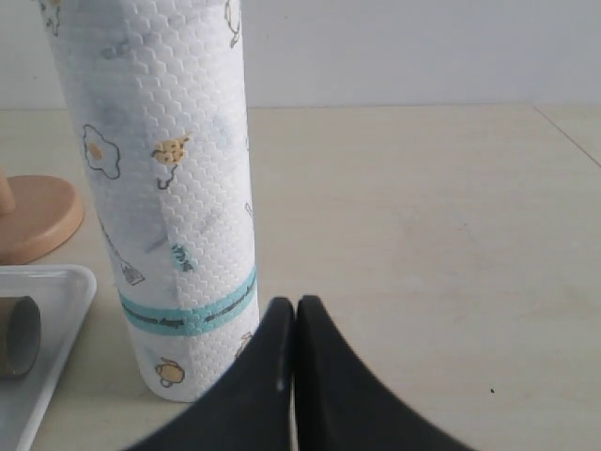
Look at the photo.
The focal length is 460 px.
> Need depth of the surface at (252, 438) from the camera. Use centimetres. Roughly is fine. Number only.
6
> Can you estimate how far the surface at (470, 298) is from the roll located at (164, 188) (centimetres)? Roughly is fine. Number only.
26
